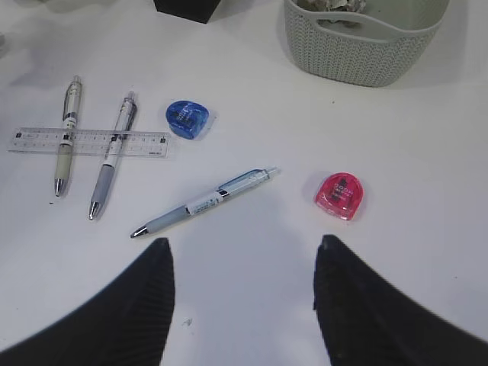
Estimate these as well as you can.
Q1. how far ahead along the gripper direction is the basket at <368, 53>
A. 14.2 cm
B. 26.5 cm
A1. B

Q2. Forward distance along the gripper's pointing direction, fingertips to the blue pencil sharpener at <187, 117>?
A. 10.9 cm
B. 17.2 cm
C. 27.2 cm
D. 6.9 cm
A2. C

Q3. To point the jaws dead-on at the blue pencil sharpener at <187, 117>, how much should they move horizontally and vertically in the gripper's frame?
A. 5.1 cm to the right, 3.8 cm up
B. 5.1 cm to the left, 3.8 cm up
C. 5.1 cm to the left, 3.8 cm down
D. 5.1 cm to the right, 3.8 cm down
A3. C

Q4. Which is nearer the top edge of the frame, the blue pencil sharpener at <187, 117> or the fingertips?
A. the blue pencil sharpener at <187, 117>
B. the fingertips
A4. A

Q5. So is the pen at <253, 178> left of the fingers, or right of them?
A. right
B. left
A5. A

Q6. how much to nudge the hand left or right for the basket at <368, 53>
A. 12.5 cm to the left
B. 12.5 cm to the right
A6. B

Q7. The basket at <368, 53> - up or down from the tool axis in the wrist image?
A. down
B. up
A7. B

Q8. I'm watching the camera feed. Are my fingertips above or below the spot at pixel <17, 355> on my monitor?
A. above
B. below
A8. A

